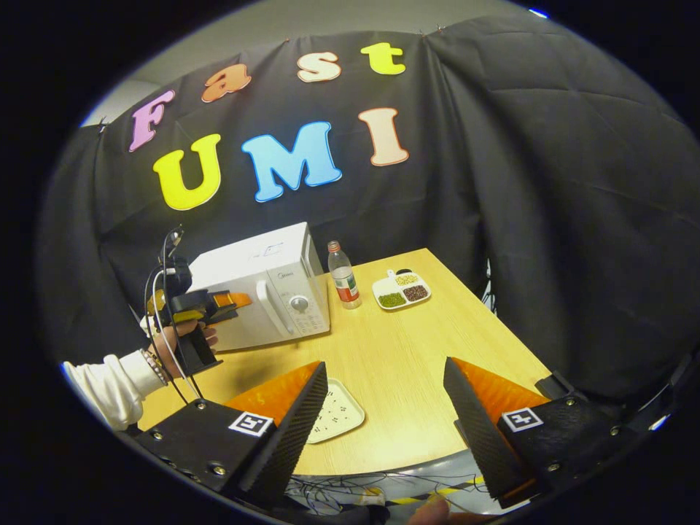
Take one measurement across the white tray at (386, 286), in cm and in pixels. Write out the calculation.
True size ≈ 15.5 cm
Edge pixels: (374, 295), (423, 280)
Size in the image = sqrt((423 - 374)^2 + (295 - 280)^2) = 51 px
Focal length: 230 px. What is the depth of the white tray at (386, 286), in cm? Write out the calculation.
Depth = focal length * true size / size in the image = 230 * 15.5 / 51 = 69.9 cm
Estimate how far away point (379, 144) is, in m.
0.763
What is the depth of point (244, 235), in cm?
76.0
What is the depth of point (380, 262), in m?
0.893
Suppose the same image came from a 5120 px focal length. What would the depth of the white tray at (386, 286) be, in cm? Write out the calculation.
Depth = focal length * true size / size in the image = 5120 * 15.5 / 51 = 1556.1 cm
